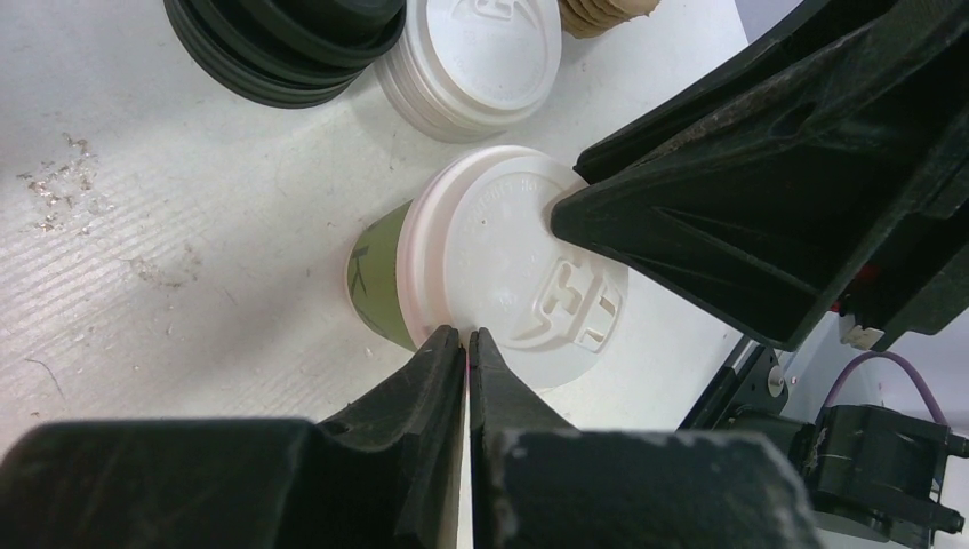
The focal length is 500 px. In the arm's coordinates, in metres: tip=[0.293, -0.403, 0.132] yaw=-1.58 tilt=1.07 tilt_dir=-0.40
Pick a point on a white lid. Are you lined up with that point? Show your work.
White lid: pixel (533, 288)
Where the gripper would land if lowered straight down: (338, 325)
Offset right in the picture ≈ 0.026 m
Offset up in the picture ≈ 0.015 m
Picture right, in the arm's axes = (cos(yaw), sin(yaw)) = (cos(-1.58), sin(-1.58)) = (-0.009, -1.000)
Picture up, in the arm's axes = (-sin(yaw), cos(yaw)) = (1.000, -0.009)
Move = offset right × picture right + offset up × picture up = 0.026 × (-0.009, -1.000) + 0.015 × (1.000, -0.009) = (0.015, -0.026) m
Target = tip + move = (0.293, -0.403) + (0.015, -0.026) = (0.308, -0.429) m
Distance to move = √(0.015² + (-0.026)²) = 0.030 m
Lined up (within 0.02 m)? 0.030 ≥ 0.02, so no
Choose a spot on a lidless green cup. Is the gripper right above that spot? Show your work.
Lidless green cup: pixel (371, 265)
Where the gripper would land if lowered straight down: (338, 325)
Offset right in the picture ≈ -0.003 m
Offset up in the picture ≈ 0.026 m
Picture right, in the arm's axes = (cos(yaw), sin(yaw)) = (cos(-1.58), sin(-1.58)) = (-0.009, -1.000)
Picture up, in the arm's axes = (-sin(yaw), cos(yaw)) = (1.000, -0.009)
Move = offset right × picture right + offset up × picture up = -0.003 × (-0.009, -1.000) + 0.026 × (1.000, -0.009) = (0.026, 0.003) m
Target = tip + move = (0.293, -0.403) + (0.026, 0.003) = (0.319, -0.400) m
Distance to move = √(0.026² + 0.003²) = 0.026 m
Lined up (within 0.02 m)? 0.026 ≥ 0.02, so no
